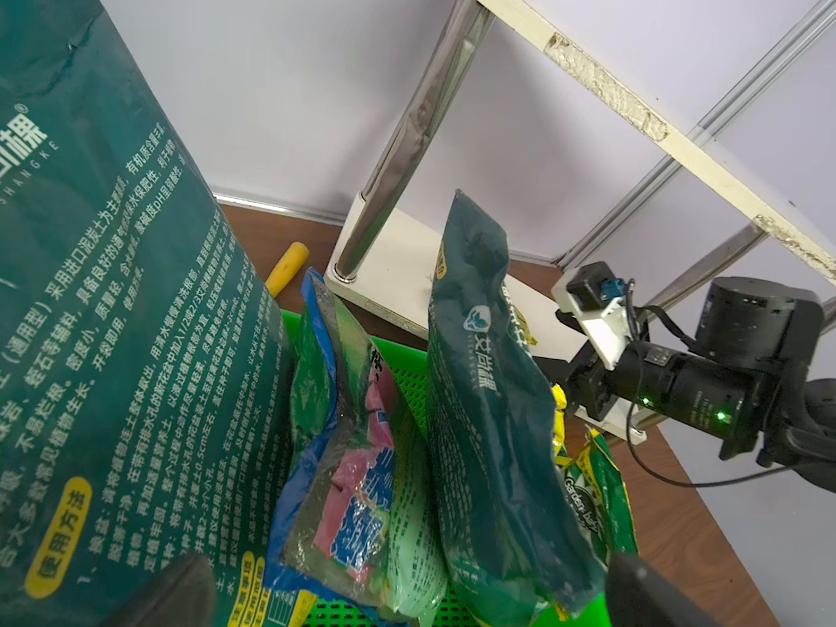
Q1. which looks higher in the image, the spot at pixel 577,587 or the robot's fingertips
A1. In the image, the robot's fingertips appear higher than the spot at pixel 577,587.

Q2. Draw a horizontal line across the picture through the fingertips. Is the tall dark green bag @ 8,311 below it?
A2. No.

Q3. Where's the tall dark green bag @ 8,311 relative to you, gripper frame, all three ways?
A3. Move the gripper 11.2 cm left, 3.8 cm up and 4.3 cm forward.

